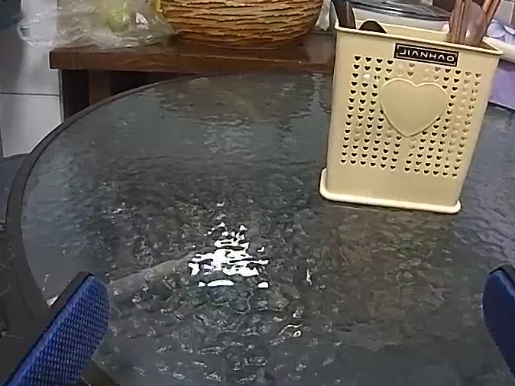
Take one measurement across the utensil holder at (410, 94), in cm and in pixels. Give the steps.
Physical size ≈ 13.1 cm
Edge pixels: (331, 109), (481, 126)
Size in the image = √((481 - 331)² + (126 - 109)²) = 151 px
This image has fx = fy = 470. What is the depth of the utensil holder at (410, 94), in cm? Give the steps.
Distance from the camera = focal length · physical size / size in the image = 470 · 13.1 / 151 = 40.8 cm
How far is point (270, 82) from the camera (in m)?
0.775
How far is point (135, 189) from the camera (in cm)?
40.5
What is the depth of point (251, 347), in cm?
25.1
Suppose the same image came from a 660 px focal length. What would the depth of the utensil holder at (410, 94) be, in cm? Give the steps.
Distance from the camera = focal length · physical size / size in the image = 660 · 13.1 / 151 = 57.3 cm
